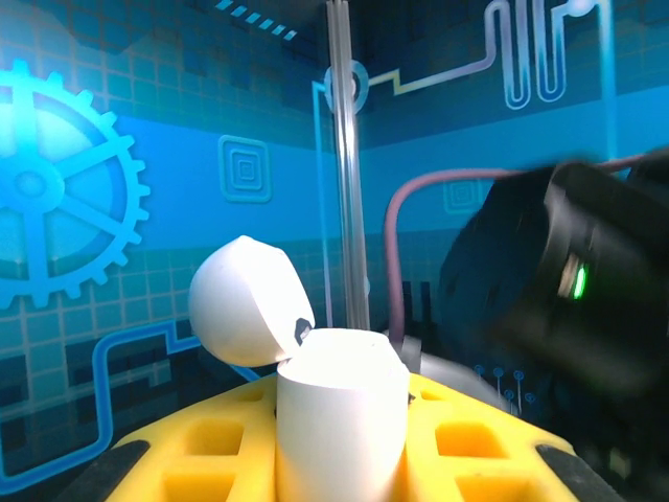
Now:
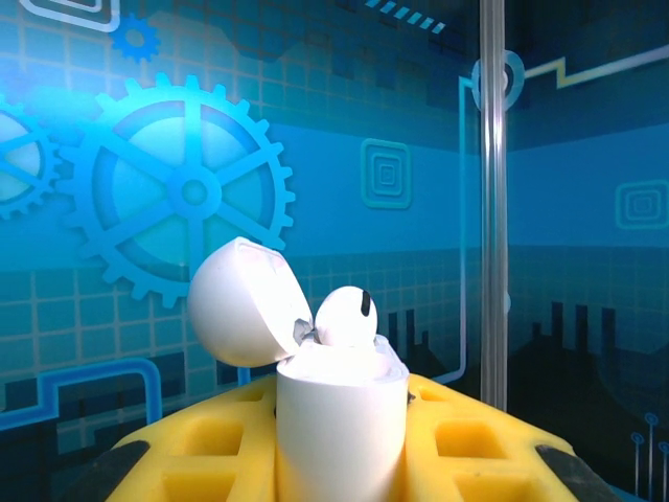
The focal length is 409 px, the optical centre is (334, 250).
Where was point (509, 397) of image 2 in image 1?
hidden
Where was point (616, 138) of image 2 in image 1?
[440, 138]
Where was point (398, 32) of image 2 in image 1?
[251, 36]
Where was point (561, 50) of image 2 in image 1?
[396, 63]
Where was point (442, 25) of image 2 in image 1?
[294, 33]
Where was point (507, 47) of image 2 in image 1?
[353, 57]
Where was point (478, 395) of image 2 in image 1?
hidden
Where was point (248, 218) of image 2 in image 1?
[97, 211]
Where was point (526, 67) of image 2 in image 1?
[369, 76]
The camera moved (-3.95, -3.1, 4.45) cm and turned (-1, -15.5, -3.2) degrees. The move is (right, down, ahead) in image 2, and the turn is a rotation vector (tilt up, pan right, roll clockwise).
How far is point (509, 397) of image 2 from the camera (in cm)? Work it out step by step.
Match in image 1: hidden, so can't triangulate
Depth ≈ 84.5 cm
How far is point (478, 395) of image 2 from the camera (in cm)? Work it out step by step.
Match in image 1: hidden, so can't triangulate
Depth ≈ 85.5 cm
